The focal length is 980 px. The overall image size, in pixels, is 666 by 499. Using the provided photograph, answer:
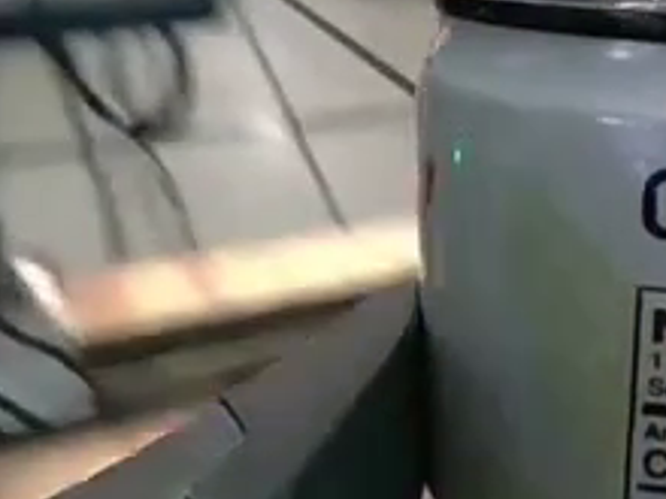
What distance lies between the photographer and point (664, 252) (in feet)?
0.23

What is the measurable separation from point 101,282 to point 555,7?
0.75m

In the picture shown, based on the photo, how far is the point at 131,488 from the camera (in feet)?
0.22

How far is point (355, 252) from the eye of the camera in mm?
853

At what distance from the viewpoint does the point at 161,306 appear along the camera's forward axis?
0.77m

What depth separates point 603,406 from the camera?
7.7 cm

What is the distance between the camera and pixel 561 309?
77 mm

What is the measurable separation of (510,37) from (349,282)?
73.2 cm

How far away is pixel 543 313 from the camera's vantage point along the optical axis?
0.256ft

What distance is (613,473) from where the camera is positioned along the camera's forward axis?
0.08 meters

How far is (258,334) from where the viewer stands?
0.74 meters

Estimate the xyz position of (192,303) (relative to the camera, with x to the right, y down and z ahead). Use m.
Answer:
(-0.097, 0.038, 0.769)

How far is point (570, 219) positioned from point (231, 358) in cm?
65.8

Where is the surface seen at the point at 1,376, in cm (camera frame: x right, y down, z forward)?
(-18.7, 7.2, 64.3)

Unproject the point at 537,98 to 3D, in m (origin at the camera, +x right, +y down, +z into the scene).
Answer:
(0.016, -0.012, 0.074)
